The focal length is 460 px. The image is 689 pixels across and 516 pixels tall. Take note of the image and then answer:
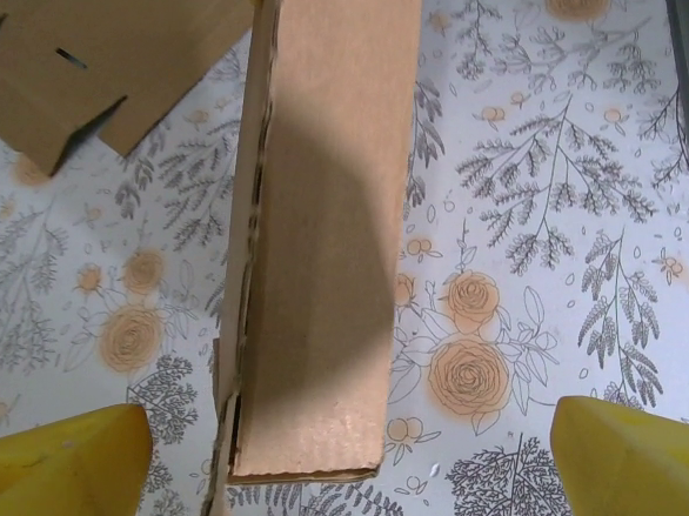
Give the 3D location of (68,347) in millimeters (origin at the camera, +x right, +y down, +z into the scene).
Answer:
(-169, 55, 277)

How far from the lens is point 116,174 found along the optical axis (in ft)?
1.059

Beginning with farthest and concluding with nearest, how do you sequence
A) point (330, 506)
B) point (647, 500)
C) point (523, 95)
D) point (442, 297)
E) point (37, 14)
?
1. point (37, 14)
2. point (523, 95)
3. point (442, 297)
4. point (330, 506)
5. point (647, 500)

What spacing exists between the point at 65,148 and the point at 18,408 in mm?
188

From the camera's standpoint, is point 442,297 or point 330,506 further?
point 442,297

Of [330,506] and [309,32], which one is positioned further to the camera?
[330,506]

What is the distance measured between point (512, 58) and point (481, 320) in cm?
17.7

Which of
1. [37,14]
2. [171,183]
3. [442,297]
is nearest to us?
[442,297]

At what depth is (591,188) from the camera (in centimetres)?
25.3

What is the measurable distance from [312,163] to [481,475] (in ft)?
0.586

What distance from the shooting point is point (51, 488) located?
6.5 centimetres

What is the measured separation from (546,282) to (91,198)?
300mm

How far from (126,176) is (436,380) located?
249 mm

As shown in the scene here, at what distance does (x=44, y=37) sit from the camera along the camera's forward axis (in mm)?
375

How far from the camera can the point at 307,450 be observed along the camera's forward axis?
0.317 ft

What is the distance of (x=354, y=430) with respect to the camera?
100mm

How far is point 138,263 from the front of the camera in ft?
0.953

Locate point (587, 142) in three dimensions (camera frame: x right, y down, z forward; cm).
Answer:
(14.1, -6.7, 26.4)

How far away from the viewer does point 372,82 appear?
0.107m

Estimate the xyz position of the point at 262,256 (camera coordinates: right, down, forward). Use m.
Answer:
(-0.017, 0.000, 0.096)

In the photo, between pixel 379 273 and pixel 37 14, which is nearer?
pixel 379 273

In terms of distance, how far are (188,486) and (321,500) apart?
0.231 feet

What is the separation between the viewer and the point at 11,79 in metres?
0.353
